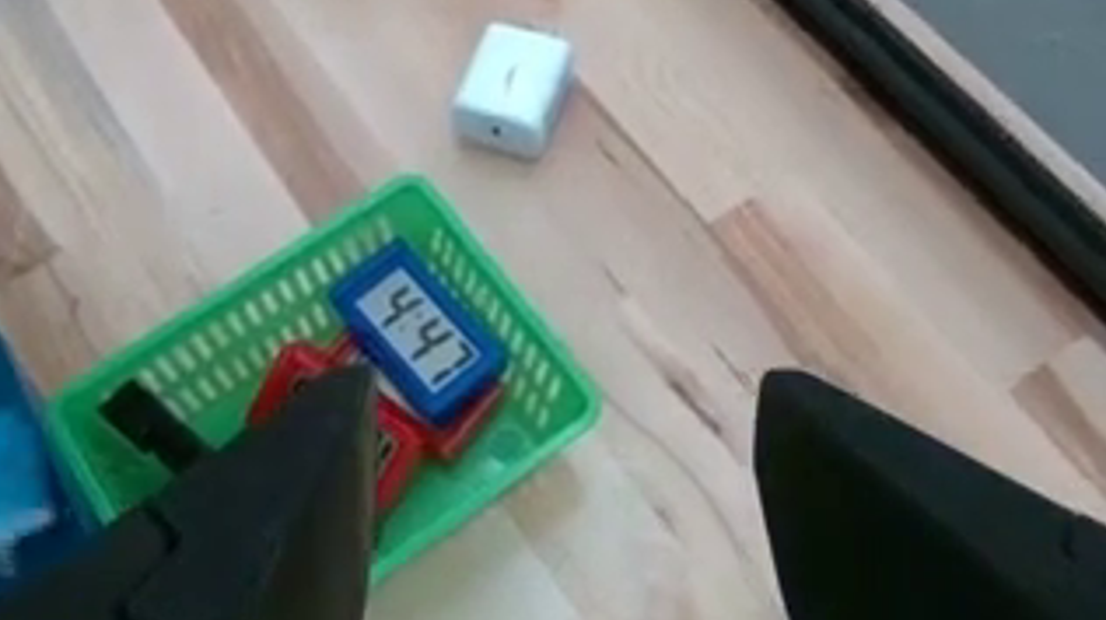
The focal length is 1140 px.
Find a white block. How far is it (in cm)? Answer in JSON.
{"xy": [512, 92], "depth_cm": 46.1}
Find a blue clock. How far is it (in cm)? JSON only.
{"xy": [428, 341], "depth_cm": 40.8}
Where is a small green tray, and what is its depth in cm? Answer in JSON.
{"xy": [201, 359], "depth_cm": 40.5}
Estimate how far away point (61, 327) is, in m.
0.453
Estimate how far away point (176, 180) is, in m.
0.483
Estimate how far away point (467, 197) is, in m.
0.472
